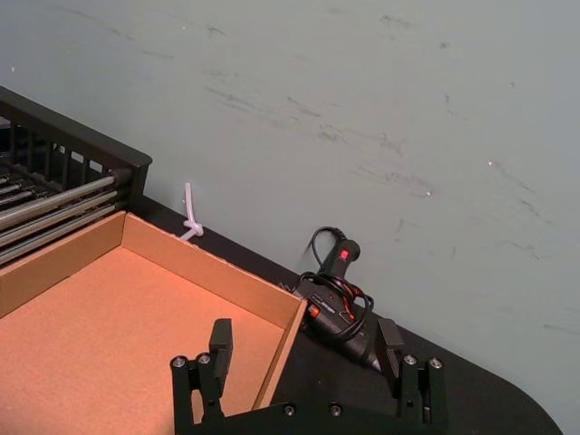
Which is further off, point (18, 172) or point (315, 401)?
point (18, 172)

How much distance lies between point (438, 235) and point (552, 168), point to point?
approx. 0.119 m

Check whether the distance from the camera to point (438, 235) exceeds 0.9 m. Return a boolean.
false

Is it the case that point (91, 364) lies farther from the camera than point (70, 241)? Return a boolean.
false

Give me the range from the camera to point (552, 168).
approx. 0.327 m

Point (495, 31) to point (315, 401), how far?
approx. 0.348 m

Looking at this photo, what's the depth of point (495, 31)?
approx. 0.306 m

